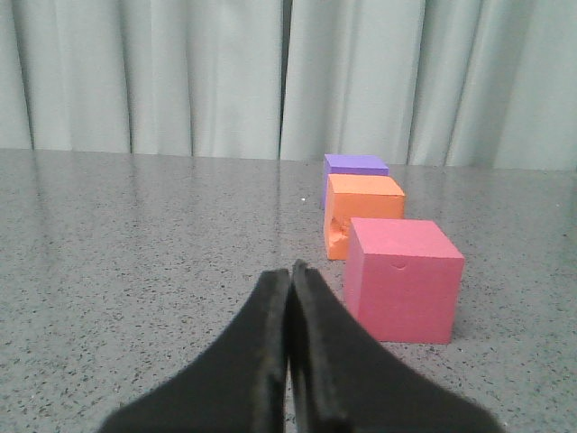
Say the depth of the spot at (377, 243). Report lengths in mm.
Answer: 272 mm
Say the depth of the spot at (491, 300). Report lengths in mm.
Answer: 328 mm
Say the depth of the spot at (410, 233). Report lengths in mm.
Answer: 290 mm
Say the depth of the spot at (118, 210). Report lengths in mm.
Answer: 474 mm
